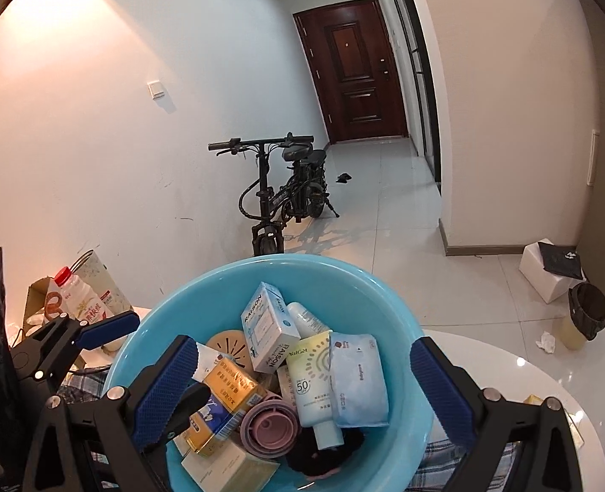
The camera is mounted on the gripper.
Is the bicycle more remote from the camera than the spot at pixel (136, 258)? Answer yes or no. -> Yes.
